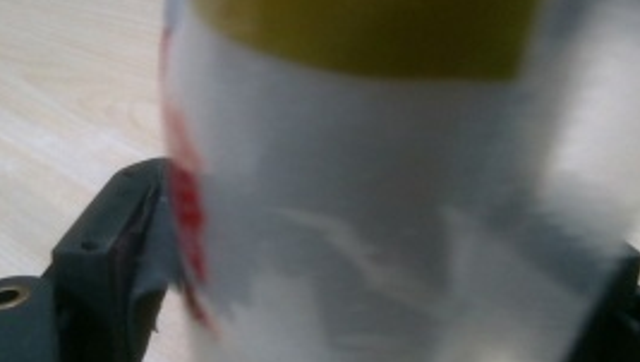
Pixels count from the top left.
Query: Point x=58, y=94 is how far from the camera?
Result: 30.1 cm
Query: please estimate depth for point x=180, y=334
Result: 17.2 cm
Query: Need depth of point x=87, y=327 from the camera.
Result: 6.6 cm
